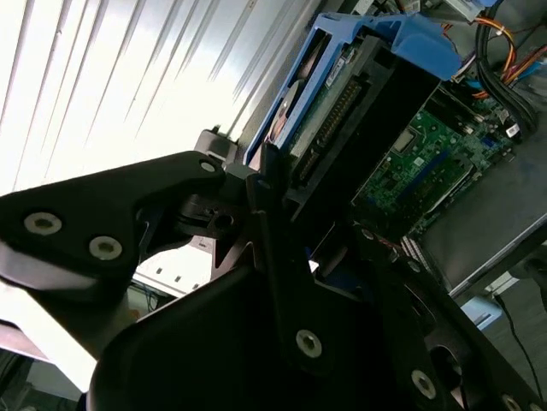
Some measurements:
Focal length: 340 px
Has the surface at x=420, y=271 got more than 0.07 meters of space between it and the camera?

Yes

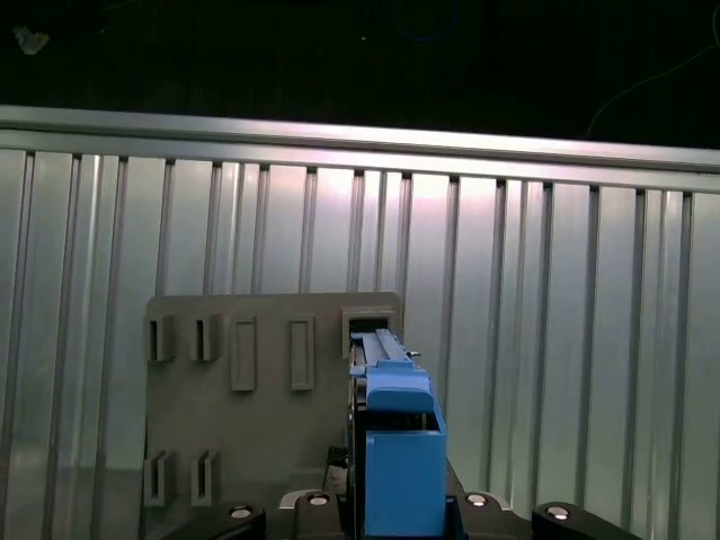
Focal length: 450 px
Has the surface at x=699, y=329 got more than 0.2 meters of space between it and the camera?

Yes

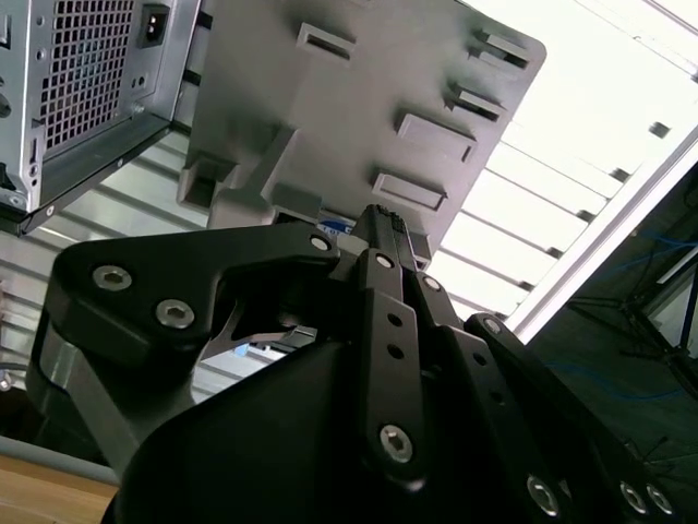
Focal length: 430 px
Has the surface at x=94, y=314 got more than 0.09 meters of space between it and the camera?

No

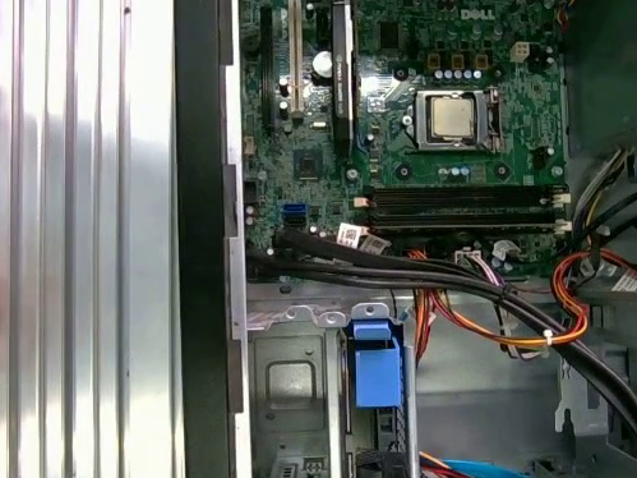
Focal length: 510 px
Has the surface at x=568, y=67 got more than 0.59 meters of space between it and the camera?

No

